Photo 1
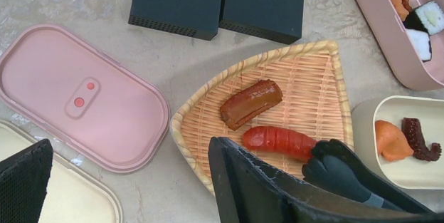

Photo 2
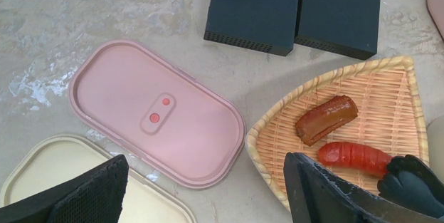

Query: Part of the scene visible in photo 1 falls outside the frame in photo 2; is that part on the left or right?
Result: right
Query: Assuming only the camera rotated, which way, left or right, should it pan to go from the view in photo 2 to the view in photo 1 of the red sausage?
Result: right
